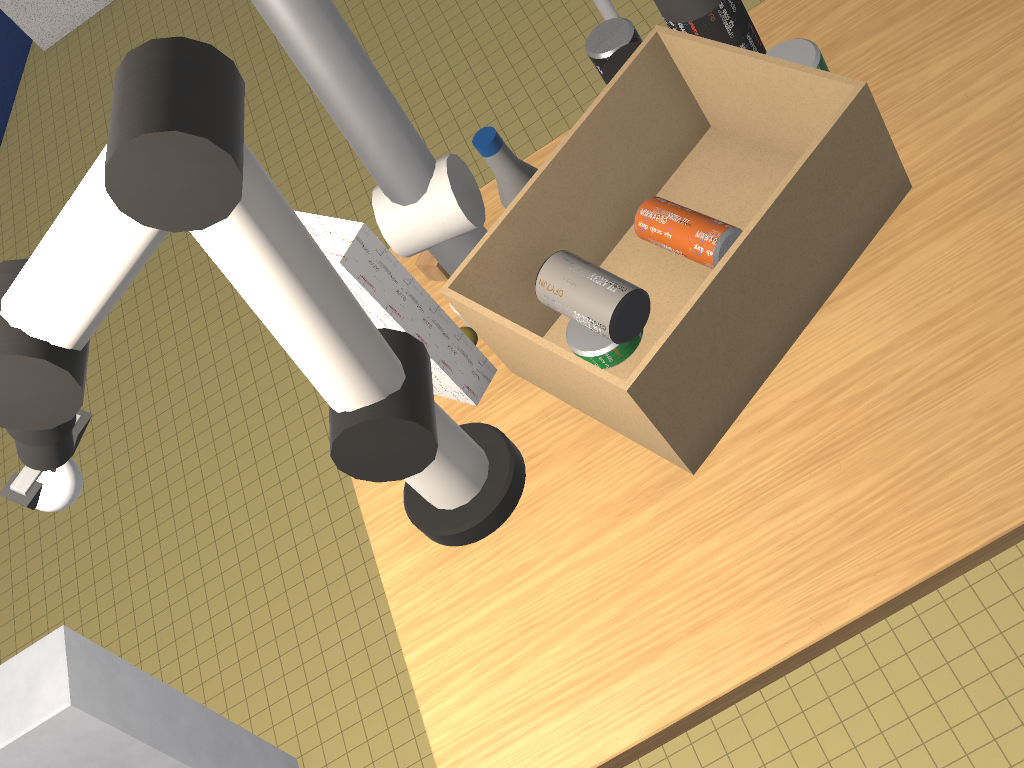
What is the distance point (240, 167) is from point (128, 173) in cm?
8.8

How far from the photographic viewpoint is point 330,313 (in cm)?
132.0

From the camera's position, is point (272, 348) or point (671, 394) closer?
point (671, 394)

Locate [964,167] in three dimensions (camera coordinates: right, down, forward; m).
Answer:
(0.486, -0.232, 1.524)

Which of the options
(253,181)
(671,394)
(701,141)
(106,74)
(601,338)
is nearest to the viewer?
(253,181)

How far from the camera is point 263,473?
10.101 ft

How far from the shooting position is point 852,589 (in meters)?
1.326

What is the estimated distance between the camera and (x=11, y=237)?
4136mm

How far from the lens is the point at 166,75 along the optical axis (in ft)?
3.745

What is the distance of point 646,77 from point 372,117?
330 millimetres

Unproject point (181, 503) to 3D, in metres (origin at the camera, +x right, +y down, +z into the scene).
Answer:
(-0.734, 0.266, 3.156)

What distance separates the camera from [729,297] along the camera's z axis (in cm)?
140.8

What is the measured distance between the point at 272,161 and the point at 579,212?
220.0cm

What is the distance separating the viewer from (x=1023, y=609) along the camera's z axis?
2.118m

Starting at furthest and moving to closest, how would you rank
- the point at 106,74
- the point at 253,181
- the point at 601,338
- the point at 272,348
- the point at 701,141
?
the point at 106,74
the point at 272,348
the point at 701,141
the point at 601,338
the point at 253,181

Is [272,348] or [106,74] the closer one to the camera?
[272,348]

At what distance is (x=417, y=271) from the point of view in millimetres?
1864

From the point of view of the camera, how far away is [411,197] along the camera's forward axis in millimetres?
1592

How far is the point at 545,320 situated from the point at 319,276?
0.439 metres

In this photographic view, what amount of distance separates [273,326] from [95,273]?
0.174 m

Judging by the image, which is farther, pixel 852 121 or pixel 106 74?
pixel 106 74

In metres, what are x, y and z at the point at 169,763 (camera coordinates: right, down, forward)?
(-0.542, 0.601, 2.249)

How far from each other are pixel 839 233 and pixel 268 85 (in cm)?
270.1
